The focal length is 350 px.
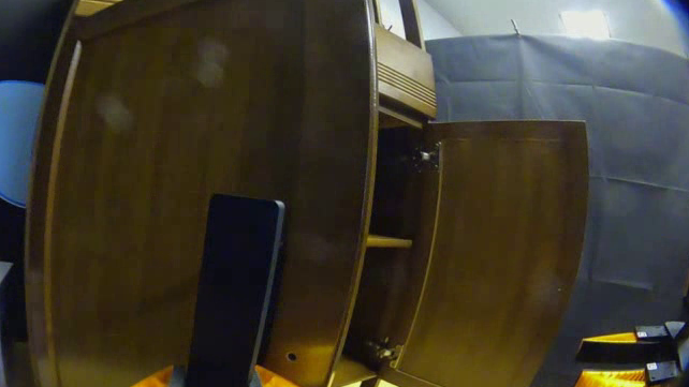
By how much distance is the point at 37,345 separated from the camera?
0.209 metres

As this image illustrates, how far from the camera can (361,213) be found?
0.446ft

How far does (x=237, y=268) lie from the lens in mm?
104

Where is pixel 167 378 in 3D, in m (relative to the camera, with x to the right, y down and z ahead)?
(-0.059, 0.080, 0.098)

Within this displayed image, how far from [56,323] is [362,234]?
312 millimetres

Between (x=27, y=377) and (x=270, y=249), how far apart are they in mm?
652

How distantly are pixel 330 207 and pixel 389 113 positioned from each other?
0.444 m

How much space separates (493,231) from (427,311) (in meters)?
0.184

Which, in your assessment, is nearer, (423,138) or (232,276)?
(232,276)

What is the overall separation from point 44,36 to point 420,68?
80.0 cm

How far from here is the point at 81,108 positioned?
0.220 meters

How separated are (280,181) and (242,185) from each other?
21 mm

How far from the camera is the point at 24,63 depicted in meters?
0.447

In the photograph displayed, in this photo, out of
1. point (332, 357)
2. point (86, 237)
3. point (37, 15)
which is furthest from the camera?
point (37, 15)

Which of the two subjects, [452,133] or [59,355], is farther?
[452,133]

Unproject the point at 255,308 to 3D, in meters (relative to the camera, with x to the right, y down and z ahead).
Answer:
(-0.027, 0.042, 0.102)

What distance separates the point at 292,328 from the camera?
140 millimetres

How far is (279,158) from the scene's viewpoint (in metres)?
0.150

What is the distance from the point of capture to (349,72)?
140 millimetres

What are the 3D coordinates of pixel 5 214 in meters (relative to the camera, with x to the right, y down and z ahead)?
(-0.669, 0.041, 0.440)

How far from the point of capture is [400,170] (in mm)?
638

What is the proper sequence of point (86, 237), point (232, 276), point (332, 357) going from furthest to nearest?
point (86, 237) > point (332, 357) > point (232, 276)
